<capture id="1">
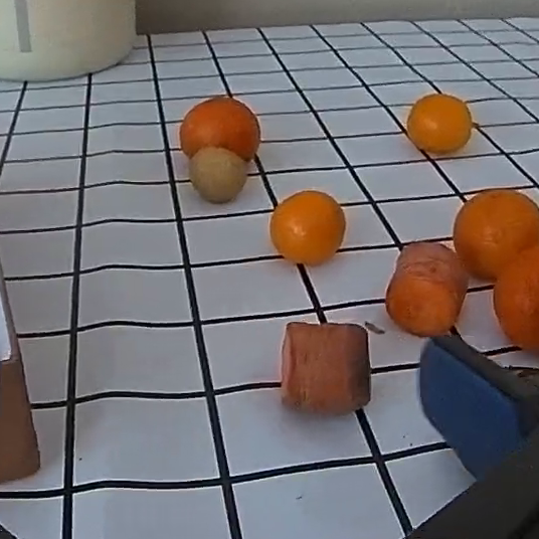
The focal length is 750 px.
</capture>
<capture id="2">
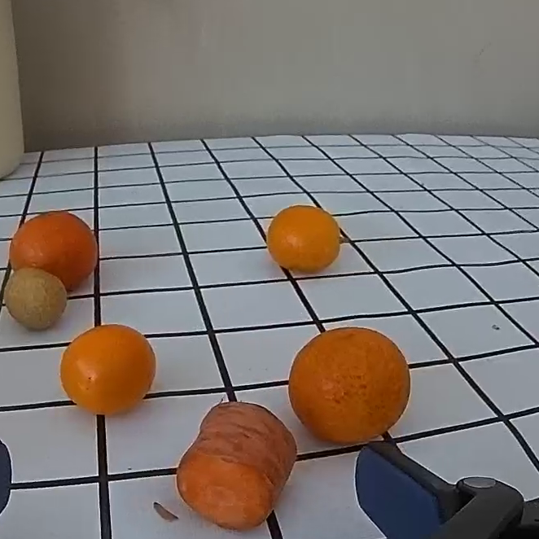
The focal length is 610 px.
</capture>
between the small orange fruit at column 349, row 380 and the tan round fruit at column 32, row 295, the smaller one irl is the tan round fruit.
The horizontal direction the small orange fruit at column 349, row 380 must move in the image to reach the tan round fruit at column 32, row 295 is left.
